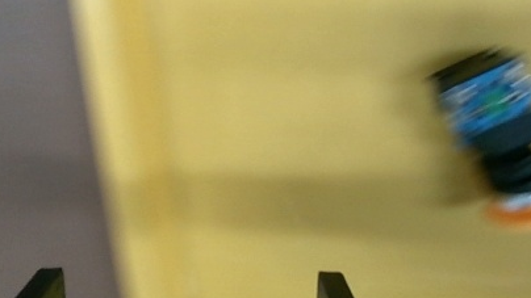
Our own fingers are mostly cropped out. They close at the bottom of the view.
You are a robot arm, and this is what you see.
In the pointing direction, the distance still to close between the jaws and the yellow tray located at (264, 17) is 0.088 meters.
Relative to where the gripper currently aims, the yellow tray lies 0.029 meters right and 0.091 meters up.
